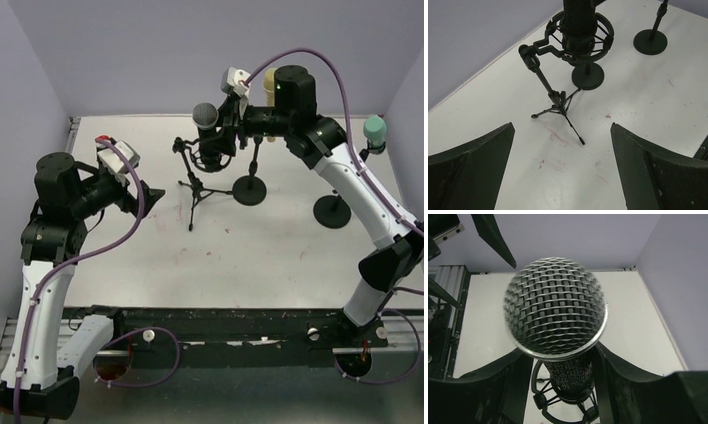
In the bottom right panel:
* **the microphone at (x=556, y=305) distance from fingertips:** 62 mm.
